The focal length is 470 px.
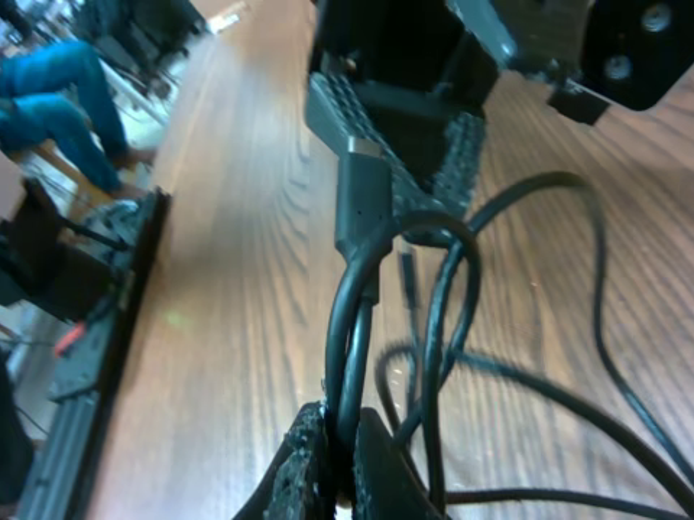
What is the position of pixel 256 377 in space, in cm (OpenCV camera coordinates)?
(-6.6, 8.6, 34.2)

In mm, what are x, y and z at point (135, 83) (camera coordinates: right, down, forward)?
(-1407, -1176, 3106)

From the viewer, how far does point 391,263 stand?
334 mm

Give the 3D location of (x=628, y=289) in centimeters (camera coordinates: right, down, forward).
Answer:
(14.6, 1.5, 24.2)

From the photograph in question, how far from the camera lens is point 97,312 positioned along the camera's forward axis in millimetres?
442

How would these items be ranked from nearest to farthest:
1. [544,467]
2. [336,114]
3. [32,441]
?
[336,114], [544,467], [32,441]

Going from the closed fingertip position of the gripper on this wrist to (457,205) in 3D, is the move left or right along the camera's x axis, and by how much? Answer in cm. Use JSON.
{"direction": "right", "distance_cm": 3.2}

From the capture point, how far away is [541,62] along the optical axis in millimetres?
85

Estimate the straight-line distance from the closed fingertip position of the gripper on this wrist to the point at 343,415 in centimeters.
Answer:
1.1

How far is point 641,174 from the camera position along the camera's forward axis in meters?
0.27

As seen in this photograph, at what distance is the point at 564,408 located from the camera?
0.23 m

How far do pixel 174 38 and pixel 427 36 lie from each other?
374.7 centimetres

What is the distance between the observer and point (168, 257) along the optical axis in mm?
496

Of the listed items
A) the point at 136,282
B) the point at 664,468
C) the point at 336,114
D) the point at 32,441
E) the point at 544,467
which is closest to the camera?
the point at 336,114

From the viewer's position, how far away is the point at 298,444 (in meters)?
0.07

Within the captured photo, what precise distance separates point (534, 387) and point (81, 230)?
16.56 inches

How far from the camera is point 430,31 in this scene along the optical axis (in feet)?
0.53

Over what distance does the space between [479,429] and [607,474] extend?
61 mm

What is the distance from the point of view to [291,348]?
0.34 meters

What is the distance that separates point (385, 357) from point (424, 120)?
170mm

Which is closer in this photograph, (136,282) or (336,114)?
(336,114)

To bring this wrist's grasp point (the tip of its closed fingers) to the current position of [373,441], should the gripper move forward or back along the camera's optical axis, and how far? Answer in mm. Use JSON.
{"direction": "back", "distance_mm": 19}

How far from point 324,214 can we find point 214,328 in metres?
0.13

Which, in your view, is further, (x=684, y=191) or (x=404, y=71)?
(x=684, y=191)

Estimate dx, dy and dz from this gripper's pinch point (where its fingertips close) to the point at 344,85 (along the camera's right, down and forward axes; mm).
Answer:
(-1, -95, 68)

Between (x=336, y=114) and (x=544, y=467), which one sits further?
(x=544, y=467)

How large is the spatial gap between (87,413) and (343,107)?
14.51 inches
